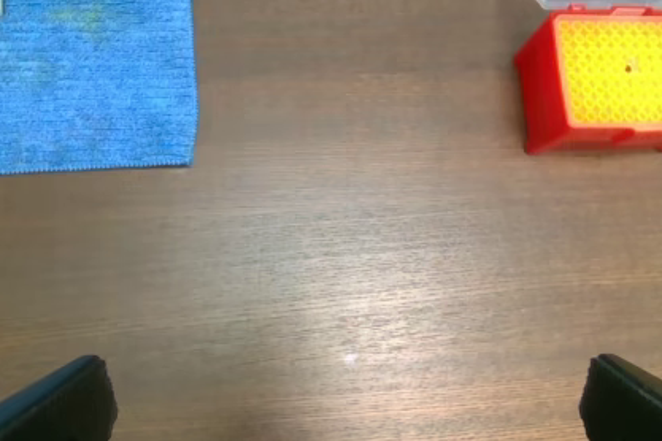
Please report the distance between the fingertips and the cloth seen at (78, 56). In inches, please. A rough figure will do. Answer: 13
